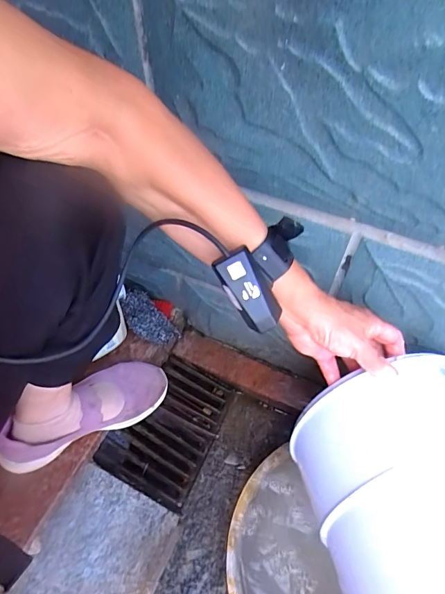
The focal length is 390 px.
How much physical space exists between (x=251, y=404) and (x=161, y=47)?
0.584 metres

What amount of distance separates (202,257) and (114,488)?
426 mm

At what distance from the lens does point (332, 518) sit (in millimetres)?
391

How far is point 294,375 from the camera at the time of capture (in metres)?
0.712

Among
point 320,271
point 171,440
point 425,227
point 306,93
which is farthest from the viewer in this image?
point 171,440

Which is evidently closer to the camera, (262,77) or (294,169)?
(262,77)

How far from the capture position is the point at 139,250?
61.9 centimetres

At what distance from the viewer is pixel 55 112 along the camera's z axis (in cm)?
23.7

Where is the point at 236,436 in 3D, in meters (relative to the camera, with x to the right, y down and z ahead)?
(0.026, 0.254, 0.701)

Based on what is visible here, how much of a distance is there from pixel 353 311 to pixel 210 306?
313 mm

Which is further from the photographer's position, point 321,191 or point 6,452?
point 6,452

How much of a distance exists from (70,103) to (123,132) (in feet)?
0.140

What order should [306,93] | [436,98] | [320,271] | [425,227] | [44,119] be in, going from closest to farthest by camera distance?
[44,119]
[436,98]
[306,93]
[425,227]
[320,271]

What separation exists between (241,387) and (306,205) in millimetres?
410

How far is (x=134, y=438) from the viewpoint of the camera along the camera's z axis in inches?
26.27

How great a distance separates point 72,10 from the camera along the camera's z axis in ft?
1.134

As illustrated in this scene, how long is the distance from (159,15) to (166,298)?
0.449 meters

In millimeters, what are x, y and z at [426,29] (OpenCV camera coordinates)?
(139, -181, 262)

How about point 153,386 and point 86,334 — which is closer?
point 86,334

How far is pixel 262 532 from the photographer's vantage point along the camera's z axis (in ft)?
1.722

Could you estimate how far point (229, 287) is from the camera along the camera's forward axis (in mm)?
318

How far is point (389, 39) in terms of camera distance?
0.278 metres

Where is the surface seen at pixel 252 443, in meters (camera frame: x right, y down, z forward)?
(0.054, 0.263, 0.694)
